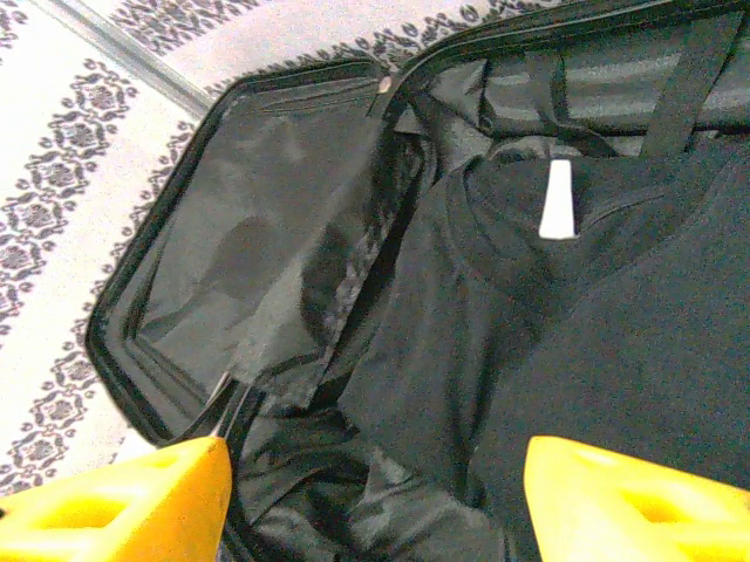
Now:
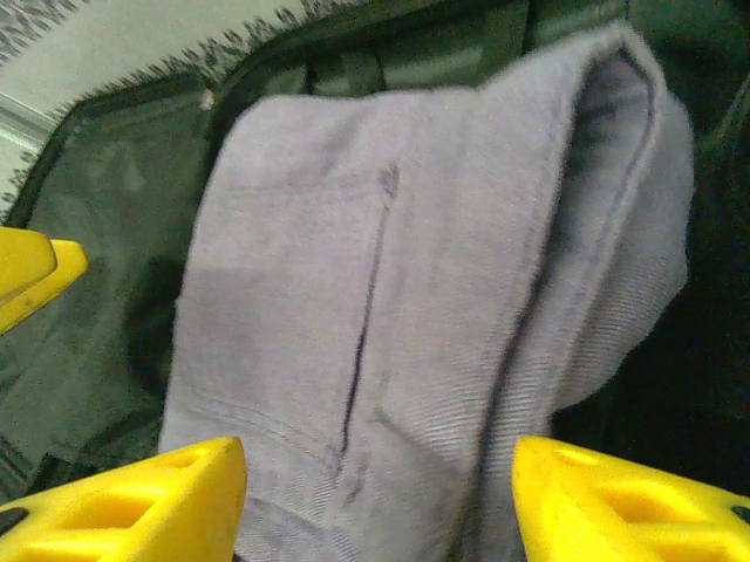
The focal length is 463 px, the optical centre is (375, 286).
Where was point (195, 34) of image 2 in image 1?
[373, 24]
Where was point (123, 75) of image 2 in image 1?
[290, 57]
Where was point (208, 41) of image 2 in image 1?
[383, 31]
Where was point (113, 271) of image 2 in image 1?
[273, 230]
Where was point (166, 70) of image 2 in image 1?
[333, 55]
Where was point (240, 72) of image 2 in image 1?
[417, 60]
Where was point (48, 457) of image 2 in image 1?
[229, 378]
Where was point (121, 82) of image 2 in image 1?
[285, 64]
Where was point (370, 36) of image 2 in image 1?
[562, 38]
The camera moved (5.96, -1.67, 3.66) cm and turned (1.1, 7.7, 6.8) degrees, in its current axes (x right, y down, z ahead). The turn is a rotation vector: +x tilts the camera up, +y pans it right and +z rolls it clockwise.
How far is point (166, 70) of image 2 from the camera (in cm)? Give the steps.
Match in image 1: (333, 55)
Lens distortion: small
Without the rotation = (333, 55) rotated by (-1.1, -7.7, -6.8) degrees = (243, 71)
Parallax in x = 243 - 166 = 77 px
Pixels from centre = 243 - 375 = -132 px
Depth = (focal length · move right - pixels from centre · move ahead) / parallax = (463 · 5.96 - (-132) · 3.66) / 77 = (2759.48 - (-483.12)) / 77 = 3242.6 / 77 = 42.1 cm
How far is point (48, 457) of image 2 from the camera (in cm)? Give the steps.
Match in image 1: (229, 378)
Lens distortion: small
Without the rotation = (229, 378) rotated by (-1.1, -7.7, -6.8) degrees = (170, 414)
Parallax in x = 170 - 48 = 122 px
Pixels from centre = 170 - 375 = -205 px
Depth = (focal length · move right - pixels from centre · move ahead) / parallax = (463 · 5.96 - (-205) · 3.66) / 122 = (2759.48 - (-750.3)) / 122 = 3509.78 / 122 = 28.8 cm
